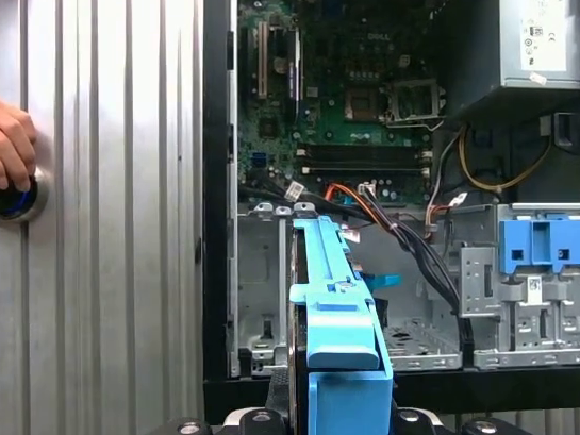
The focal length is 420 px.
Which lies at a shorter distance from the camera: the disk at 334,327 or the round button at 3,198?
the disk
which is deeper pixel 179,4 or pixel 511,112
pixel 179,4
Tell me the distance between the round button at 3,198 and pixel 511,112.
approximately 55.1 cm
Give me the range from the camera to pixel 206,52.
approximately 33.8 cm
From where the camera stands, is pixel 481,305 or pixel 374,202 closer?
pixel 481,305
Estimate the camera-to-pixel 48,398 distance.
approximately 48.9 cm
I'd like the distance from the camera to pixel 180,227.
approximately 50.7 cm
